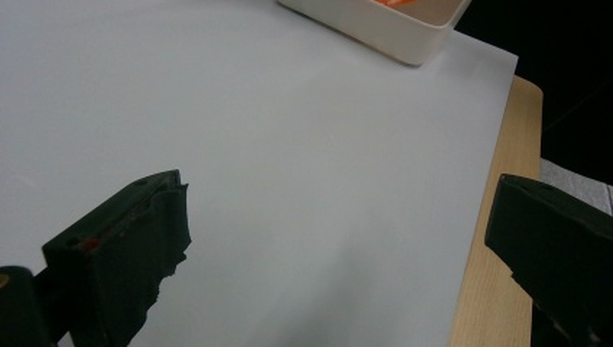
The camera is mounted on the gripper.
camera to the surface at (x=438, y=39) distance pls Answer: Roughly 33.9 cm.
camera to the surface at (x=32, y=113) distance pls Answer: Roughly 19.5 cm.
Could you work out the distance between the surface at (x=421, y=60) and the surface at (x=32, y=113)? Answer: About 35.5 cm apart.
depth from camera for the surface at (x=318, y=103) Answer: Its depth is about 27.2 cm.
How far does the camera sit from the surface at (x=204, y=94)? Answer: I'd estimate 24.6 cm.
